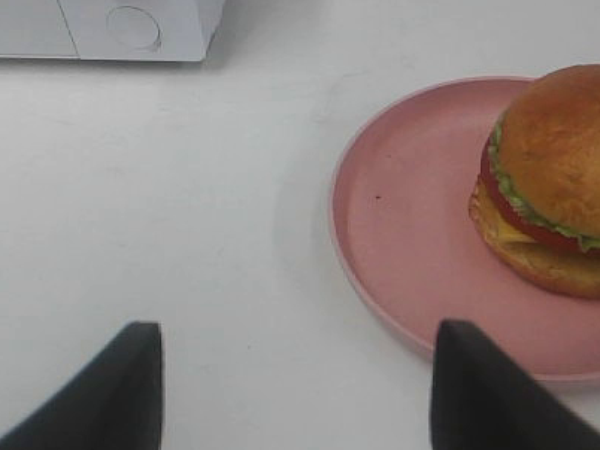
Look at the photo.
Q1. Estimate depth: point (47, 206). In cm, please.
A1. That's 46.1 centimetres.

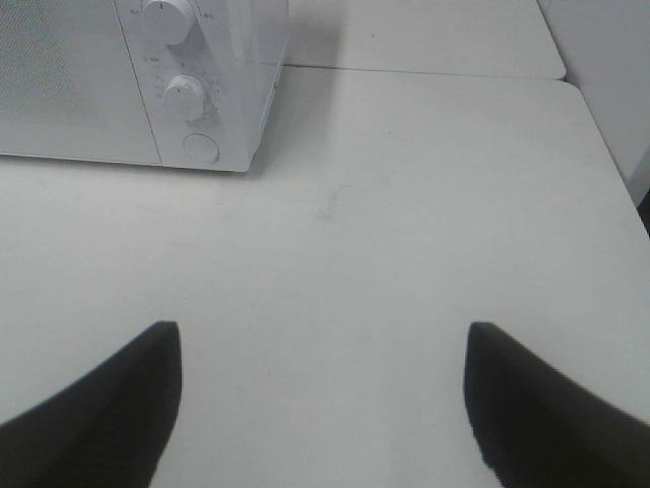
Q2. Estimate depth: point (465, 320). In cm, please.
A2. That's 42.3 centimetres.

